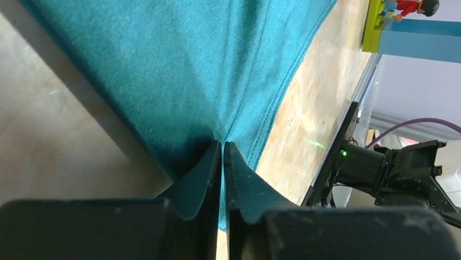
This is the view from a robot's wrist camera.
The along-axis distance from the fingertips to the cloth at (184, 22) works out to 11 mm.
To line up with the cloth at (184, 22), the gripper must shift left.
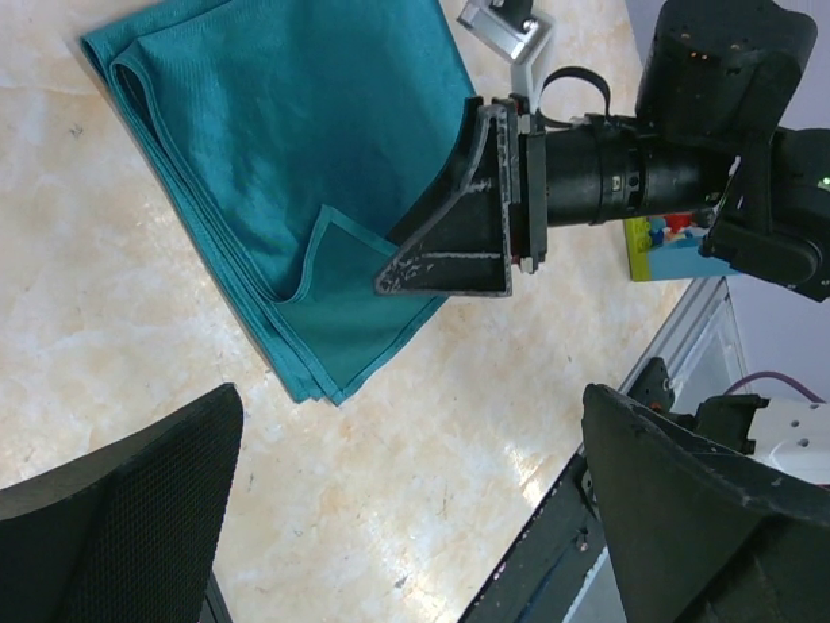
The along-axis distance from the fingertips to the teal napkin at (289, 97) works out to 254 mm.
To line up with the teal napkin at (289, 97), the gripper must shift left.
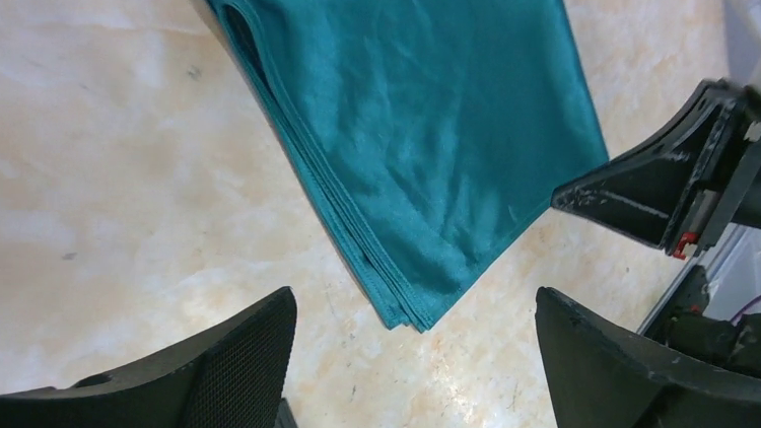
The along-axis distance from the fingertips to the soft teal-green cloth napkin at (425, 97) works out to 177 mm.
